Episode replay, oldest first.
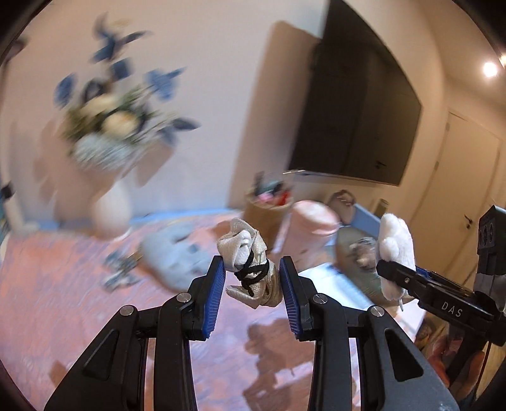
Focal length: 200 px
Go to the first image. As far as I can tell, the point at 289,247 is 0.332 m from the camera.
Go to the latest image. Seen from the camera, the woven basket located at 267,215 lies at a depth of 0.353 m.
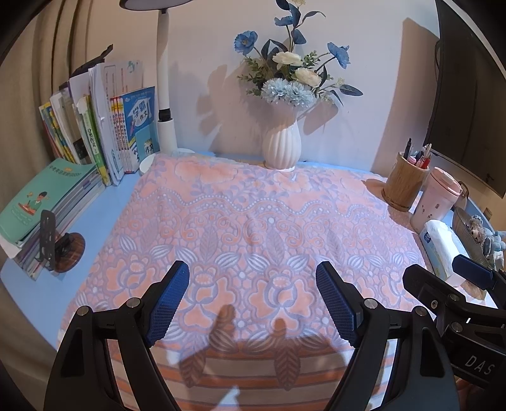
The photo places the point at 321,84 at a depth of 0.353 m.
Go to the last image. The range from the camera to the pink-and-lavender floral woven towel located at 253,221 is 0.312 m.
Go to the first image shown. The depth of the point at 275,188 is 0.369 m.
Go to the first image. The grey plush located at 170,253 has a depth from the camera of 0.291 m.
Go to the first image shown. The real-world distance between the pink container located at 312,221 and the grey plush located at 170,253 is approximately 0.229 m.
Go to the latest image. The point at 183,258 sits 0.248 m from the camera.
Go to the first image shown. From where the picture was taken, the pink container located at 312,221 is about 0.288 m away.
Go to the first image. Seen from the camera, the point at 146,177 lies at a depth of 0.401 m.
